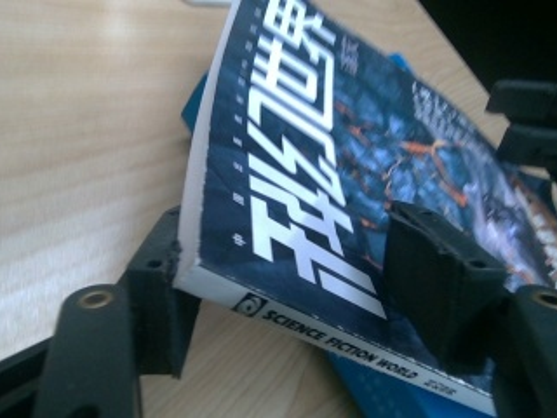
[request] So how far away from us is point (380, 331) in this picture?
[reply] Roughly 87 mm.
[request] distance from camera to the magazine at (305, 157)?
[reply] Roughly 129 mm.
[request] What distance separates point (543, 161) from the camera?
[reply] Roughly 227 mm.
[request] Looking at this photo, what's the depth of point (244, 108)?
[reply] Roughly 109 mm.
